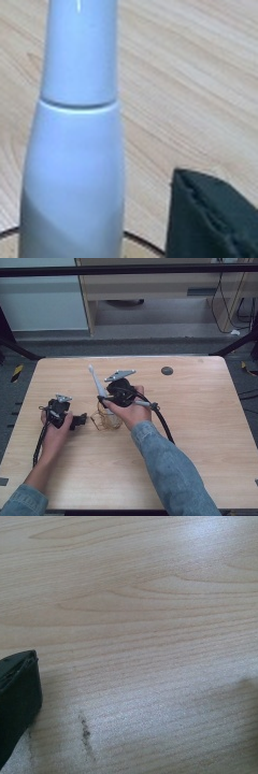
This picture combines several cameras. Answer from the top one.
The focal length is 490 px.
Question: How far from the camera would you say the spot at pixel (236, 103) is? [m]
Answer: 0.303 meters

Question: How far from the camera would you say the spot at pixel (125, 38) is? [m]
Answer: 0.334 meters

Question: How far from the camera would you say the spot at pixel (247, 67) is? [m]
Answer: 0.323 meters

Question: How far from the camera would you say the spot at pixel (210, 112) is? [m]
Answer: 0.296 meters

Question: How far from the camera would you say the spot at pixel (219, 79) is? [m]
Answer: 0.315 meters

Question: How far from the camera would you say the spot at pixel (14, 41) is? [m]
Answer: 0.327 meters

